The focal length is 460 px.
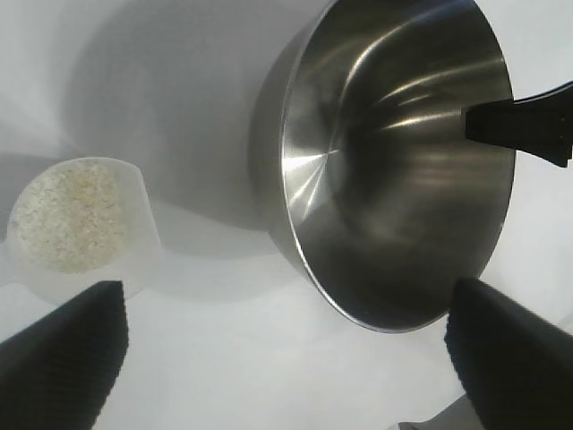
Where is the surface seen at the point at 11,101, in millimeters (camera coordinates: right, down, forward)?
(-159, -57, 264)

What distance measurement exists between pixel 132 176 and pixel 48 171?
47mm

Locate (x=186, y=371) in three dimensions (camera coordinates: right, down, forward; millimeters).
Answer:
(-76, 122, 337)

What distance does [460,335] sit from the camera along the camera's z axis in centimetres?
11.7

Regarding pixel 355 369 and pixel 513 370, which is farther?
pixel 355 369

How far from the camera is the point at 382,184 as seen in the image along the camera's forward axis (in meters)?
0.350

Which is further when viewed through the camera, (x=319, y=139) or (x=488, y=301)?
(x=319, y=139)

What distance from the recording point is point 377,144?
1.142 ft

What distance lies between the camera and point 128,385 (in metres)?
0.315

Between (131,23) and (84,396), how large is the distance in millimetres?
259

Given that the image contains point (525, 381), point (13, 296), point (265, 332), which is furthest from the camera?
point (265, 332)

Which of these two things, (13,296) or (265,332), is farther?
(265,332)

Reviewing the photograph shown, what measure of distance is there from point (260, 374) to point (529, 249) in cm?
33.6

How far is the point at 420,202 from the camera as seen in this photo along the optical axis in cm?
34.0

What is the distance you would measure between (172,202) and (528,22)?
41.4 cm

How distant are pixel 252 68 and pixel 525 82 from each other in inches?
12.27

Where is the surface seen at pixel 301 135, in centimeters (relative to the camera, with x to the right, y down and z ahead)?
(0.7, -4.9, 33.7)

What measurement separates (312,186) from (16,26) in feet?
0.692

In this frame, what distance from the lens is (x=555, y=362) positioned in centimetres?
8.1

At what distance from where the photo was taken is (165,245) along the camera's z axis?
0.319 meters

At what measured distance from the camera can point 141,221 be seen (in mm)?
289

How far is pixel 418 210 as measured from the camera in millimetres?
339

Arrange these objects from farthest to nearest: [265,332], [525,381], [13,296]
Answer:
[265,332]
[13,296]
[525,381]
